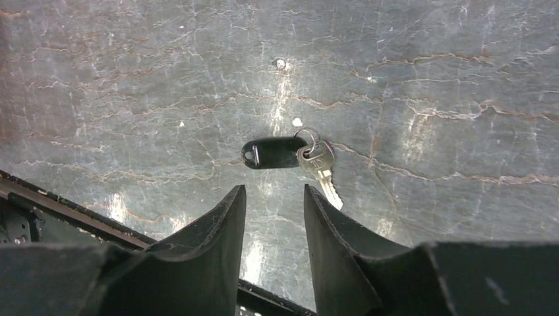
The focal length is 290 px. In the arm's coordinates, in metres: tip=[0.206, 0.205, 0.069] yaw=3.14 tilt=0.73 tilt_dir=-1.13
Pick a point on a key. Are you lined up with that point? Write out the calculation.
Key: at (315, 164)
Spot straight below the gripper: (303, 166)
Offset right in the picture ~ 0.008 m
Offset up in the picture ~ 0.002 m
Picture right, in the arm's axes = (cos(yaw), sin(yaw)) = (cos(3.14), sin(3.14)) = (-1.000, 0.002)
Picture up, in the arm's axes = (-sin(yaw), cos(yaw)) = (-0.002, -1.000)
Move = offset right * picture right + offset up * picture up = 0.008 * (-1.000, 0.002) + 0.002 * (-0.002, -1.000) = (-0.008, -0.002) m
Goal = tip + move = (0.206, 0.205) + (-0.008, -0.002) = (0.198, 0.203) m
Distance to move = sqrt((-0.008)**2 + (-0.002)**2) = 0.008 m
Lined up (within 0.02 m)? 0.008 < 0.02, so yes
